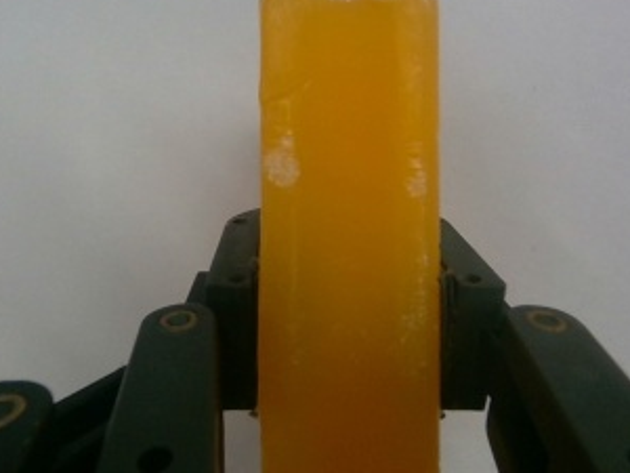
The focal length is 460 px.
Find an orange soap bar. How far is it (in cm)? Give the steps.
Pixel: (349, 343)
Endpoints: (261, 228), (437, 228)
Span in pixels = 437 - 261 = 176 px
Real span ≈ 2.9 cm
Distance from the camera = focal length × real span / span in pixels = 460 × 2.9 / 176 = 7.6 cm
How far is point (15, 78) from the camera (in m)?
0.165
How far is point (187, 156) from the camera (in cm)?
16.1
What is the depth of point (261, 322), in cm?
7.7
